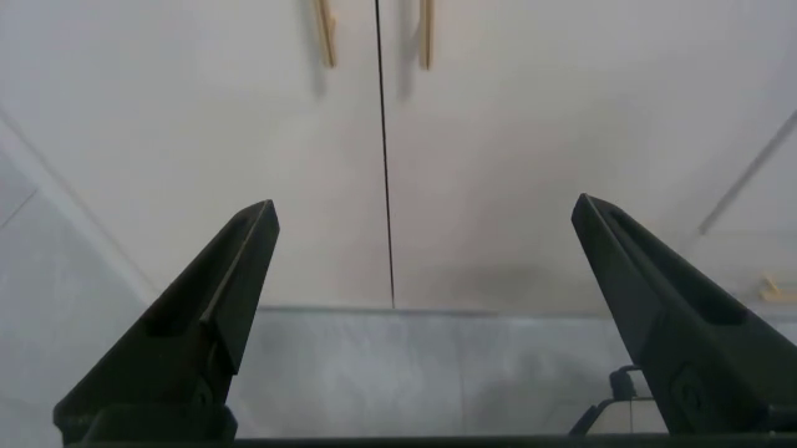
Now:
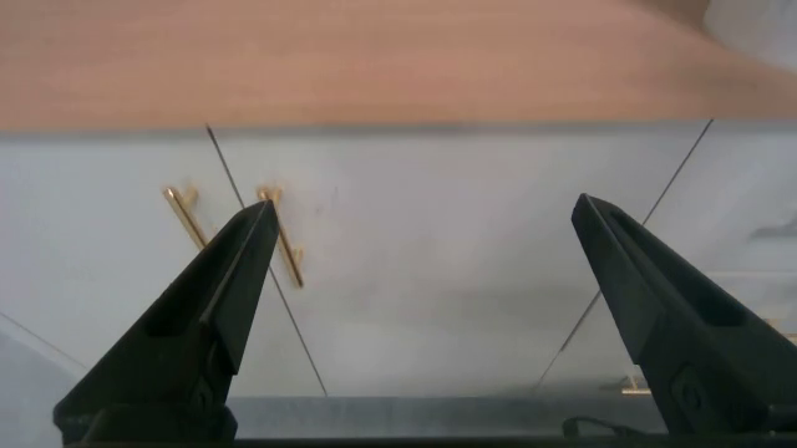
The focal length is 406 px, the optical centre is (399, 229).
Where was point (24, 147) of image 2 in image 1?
out of view
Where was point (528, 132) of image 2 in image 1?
out of view
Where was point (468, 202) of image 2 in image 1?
out of view
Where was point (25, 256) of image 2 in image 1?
[62, 27]
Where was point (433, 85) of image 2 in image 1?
out of view
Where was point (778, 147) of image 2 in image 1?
out of view
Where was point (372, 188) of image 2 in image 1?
out of view
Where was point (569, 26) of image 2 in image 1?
out of view
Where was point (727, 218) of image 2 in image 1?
out of view
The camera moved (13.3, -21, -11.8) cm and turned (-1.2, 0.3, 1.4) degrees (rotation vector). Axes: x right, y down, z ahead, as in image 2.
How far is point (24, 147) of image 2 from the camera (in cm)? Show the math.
Match in image 1: out of view, so can't triangulate
Depth ~ 32.9 cm
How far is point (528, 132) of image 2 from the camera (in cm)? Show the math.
Match in image 1: out of view, so can't triangulate
Depth ~ 32.4 cm
